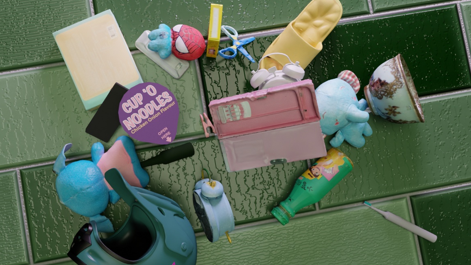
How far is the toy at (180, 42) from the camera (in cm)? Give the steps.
Edge pixels: (149, 39), (205, 44)
True span: about 12.9 cm
Span in pixels = sqrt((205 - 149)^2 + (44 - 39)^2) = 56 px
Focal length: about 370 px
Distance from the camera = focal length * true span / span in pixels = 370 * 12.9 / 56 = 85.2 cm
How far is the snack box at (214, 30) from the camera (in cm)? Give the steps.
Edge pixels: (217, 4), (211, 57)
True span: about 11.8 cm
Span in pixels = sqrt((217 - 211)^2 + (57 - 4)^2) = 53 px
Distance from the camera = focal length * true span / span in pixels = 370 * 11.8 / 53 = 82.4 cm
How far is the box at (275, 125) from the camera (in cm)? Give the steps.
Edge pixels: (213, 131), (318, 109)
True span: about 23.8 cm
Span in pixels = sqrt((318 - 213)^2 + (131 - 109)^2) = 107 px
Distance from the camera = focal length * true span / span in pixels = 370 * 23.8 / 107 = 82.3 cm
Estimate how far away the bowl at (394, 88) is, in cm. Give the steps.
Edge pixels: (398, 54), (421, 122)
True span: about 16.4 cm
Span in pixels = sqrt((421 - 398)^2 + (122 - 54)^2) = 72 px
Distance from the camera = focal length * true span / span in pixels = 370 * 16.4 / 72 = 84.3 cm
